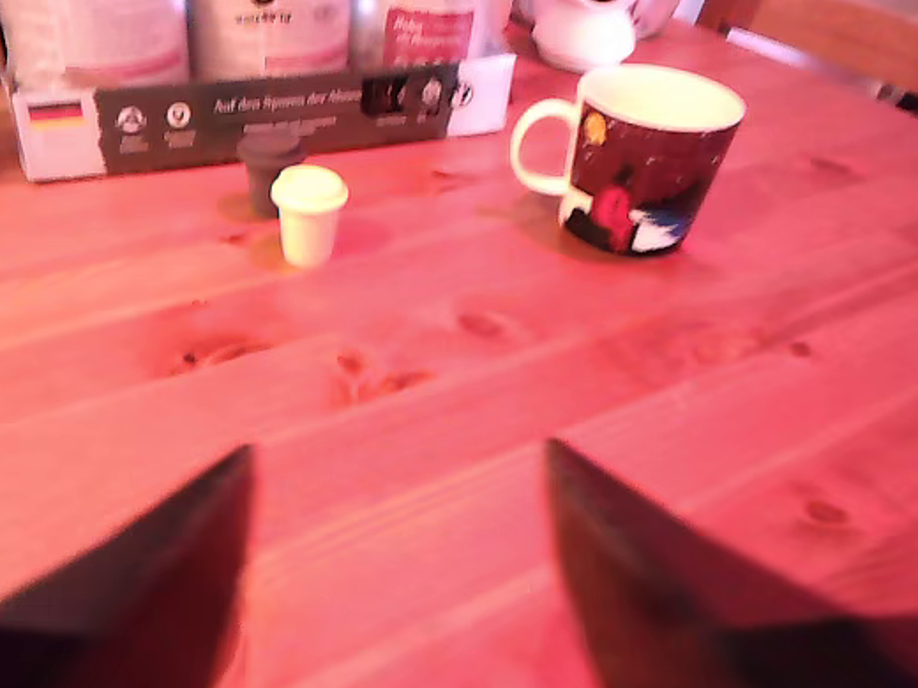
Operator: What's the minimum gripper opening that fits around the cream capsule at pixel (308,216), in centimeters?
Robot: 2.9
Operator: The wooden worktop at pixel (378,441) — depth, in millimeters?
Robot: 307
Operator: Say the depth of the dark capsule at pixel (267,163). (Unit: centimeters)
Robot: 40.8
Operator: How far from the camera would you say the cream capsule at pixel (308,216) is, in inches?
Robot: 14.8
